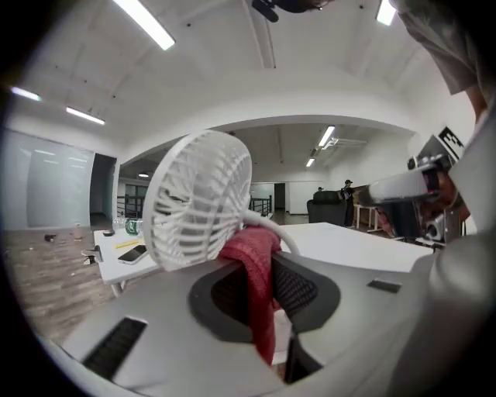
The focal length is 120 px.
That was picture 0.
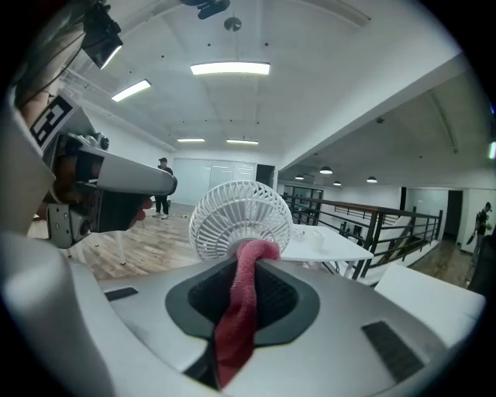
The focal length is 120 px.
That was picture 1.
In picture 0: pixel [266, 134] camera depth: 3.96 m
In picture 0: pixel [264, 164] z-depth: 5.55 m
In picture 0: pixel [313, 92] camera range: 1.36 m
